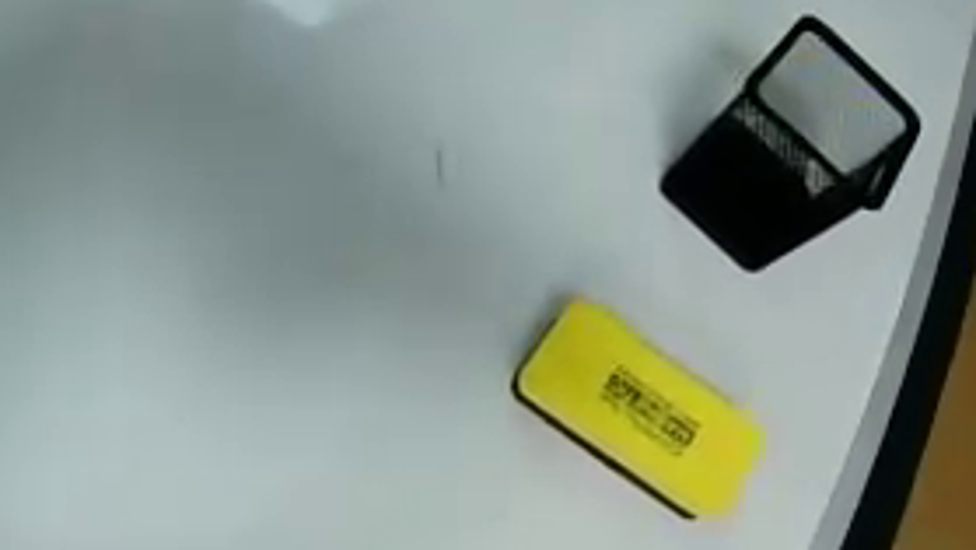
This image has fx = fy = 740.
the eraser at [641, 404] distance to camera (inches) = 12.3
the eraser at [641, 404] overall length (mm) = 111
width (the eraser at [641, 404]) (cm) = 5.3
